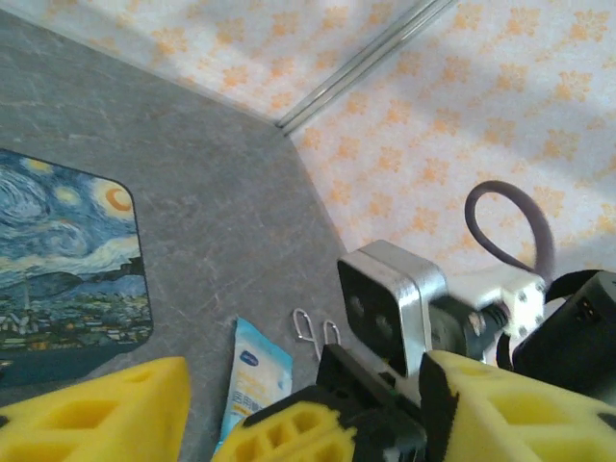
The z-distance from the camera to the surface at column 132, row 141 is 44 centimetres.
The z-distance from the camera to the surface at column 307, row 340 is 50 centimetres.
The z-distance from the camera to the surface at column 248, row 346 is 40 centimetres.
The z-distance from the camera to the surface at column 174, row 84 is 57 centimetres.
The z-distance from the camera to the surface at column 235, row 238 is 50 centimetres.
